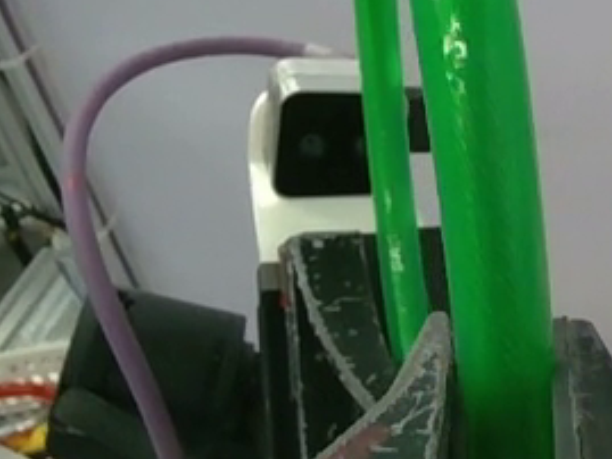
Which is further off, the spot at (112, 430) or the spot at (119, 276)?
spot at (119, 276)
I need to know if the spot at (32, 394) is closer than 2000 mm to the camera. (Y/N)
Y
What's the camera's distance to the spot at (353, 373)? Answer in mm. Roughly is fine. Just the number.
278
Nearer to camera: the spot at (26, 371), or the spot at (328, 419)?
spot at (328, 419)
What's the z-distance of the spot at (308, 114) from the camera? Answer in mm. Roughly is fine. Just the number.
319
how far apart the spot at (308, 114) and the spot at (119, 276)
Answer in mm. Roughly is fine. Just the number.
516
what's the real distance the spot at (112, 430) to the spot at (328, 419)
Answer in mm. Roughly is fine. Just the number.
104
